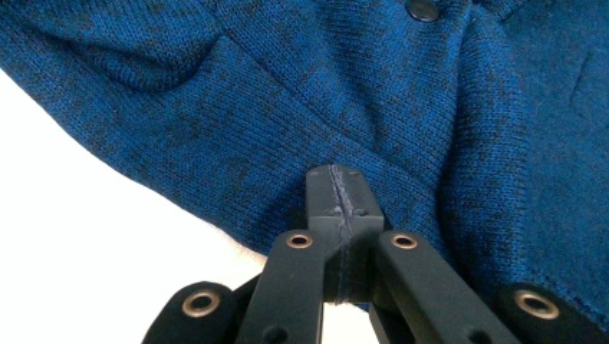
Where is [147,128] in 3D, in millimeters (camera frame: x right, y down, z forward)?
(-48, -13, 94)

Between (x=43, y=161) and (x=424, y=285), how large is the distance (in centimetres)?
13.7

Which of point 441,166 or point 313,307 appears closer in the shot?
point 313,307

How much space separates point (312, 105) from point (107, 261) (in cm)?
9.5

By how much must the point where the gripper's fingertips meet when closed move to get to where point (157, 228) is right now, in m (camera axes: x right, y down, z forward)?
(-0.067, 0.015, 0.008)

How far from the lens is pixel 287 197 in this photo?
0.310 feet

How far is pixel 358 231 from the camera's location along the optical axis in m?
0.076

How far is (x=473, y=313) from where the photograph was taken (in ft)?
0.167

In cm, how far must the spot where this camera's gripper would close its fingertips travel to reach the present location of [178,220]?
6.1

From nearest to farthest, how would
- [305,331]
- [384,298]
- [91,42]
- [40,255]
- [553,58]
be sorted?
[305,331], [384,298], [91,42], [40,255], [553,58]

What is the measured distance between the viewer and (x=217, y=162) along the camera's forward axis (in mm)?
95

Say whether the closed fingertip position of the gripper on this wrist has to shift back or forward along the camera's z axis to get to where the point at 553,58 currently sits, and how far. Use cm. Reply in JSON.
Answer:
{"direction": "forward", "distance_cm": 3.1}

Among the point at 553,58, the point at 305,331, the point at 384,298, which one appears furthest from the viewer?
the point at 553,58

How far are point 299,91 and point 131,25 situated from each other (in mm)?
65

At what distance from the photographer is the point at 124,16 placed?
11.2cm

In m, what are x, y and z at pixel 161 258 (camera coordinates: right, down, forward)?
(-0.055, 0.033, 0.119)

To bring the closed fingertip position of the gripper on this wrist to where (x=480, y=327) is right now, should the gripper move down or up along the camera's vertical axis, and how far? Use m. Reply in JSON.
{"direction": "down", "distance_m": 0.017}

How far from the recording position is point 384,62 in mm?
103

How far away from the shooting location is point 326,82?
0.337ft

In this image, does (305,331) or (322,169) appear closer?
(305,331)

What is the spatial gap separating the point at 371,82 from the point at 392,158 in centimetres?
2.6

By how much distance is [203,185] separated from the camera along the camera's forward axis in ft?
0.304

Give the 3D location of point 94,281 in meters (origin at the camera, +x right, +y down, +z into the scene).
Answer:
(-0.077, 0.040, 0.114)

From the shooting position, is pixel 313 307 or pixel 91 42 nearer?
pixel 313 307

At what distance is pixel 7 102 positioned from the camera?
117 mm

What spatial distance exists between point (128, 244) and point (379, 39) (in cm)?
11.8

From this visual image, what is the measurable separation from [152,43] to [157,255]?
7.6cm
